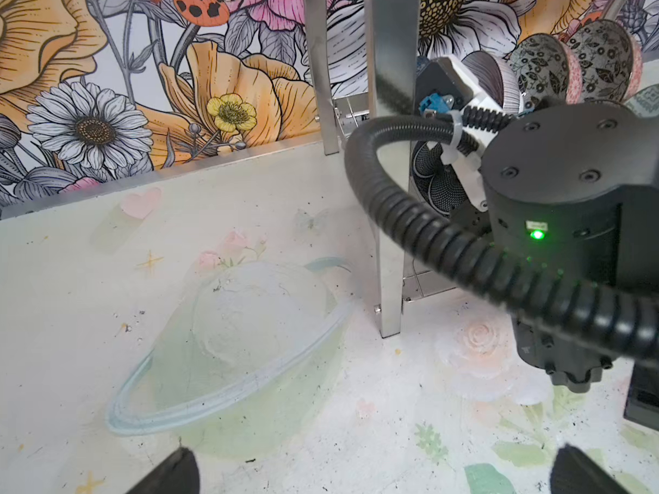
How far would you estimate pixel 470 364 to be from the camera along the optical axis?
0.35m

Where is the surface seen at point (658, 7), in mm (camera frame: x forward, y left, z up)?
(531, -523, 357)

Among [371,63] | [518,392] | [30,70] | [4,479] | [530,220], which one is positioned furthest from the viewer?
[30,70]

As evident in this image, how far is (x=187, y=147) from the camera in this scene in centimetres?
56.3

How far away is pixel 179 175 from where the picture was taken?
0.55 meters

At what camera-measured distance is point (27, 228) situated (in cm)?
52.3

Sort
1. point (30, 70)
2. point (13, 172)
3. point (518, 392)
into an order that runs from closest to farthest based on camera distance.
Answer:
point (518, 392)
point (30, 70)
point (13, 172)

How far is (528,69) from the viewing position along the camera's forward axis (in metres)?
0.45

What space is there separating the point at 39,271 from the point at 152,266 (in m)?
0.13

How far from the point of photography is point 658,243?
107 mm

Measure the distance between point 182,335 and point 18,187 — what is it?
0.34m

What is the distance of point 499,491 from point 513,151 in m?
0.29

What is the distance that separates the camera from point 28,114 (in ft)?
1.60

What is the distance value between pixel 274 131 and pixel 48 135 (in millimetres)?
274

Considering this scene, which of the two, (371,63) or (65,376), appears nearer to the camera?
(371,63)

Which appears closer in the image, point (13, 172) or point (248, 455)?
point (248, 455)

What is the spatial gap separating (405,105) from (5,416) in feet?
1.52

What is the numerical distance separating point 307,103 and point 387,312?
0.34 meters

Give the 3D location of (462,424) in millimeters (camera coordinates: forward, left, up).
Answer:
(320, -124, -154)

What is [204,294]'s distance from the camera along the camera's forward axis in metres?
0.43

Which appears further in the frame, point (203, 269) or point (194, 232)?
point (194, 232)

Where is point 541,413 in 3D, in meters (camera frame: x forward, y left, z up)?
(0.312, -0.198, -0.145)

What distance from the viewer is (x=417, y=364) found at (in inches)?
13.98
